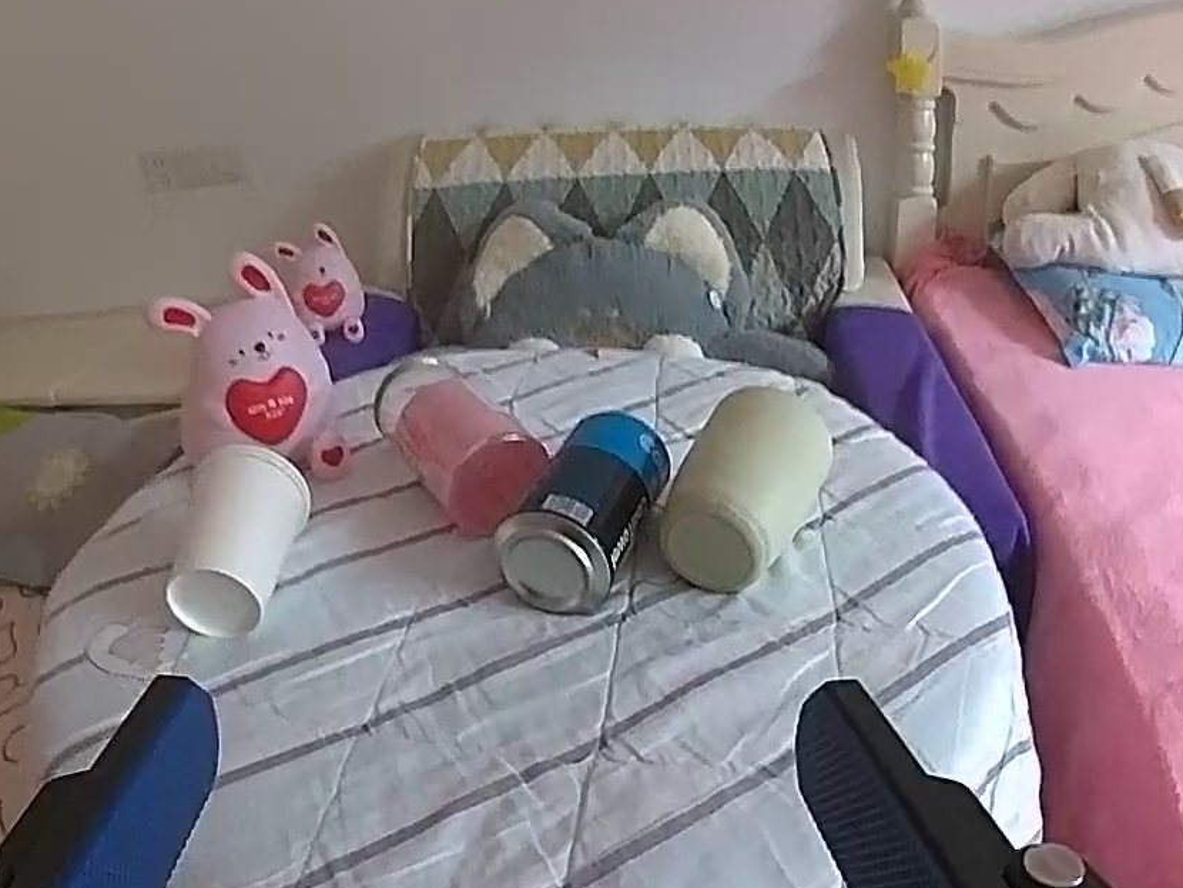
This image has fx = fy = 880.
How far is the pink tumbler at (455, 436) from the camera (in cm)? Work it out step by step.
Real span ≈ 6.0 cm
Opposite edges: (419, 479), (486, 402)
Span in pixels = √((486 - 419)² + (479 - 402)²) = 102 px
Distance = focal length × real span / span in pixels = 880 × 6.0 / 102 = 51.8 cm
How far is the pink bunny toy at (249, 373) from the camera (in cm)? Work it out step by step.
Real span ≈ 9.7 cm
Opposite edges: (187, 389), (321, 355)
Span in pixels = √((321 - 187)² + (389 - 355)²) = 138 px
Distance = focal length × real span / span in pixels = 880 × 9.7 / 138 = 61.9 cm
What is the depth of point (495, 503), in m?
0.514
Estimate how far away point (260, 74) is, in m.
1.494
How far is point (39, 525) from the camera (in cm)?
122.6
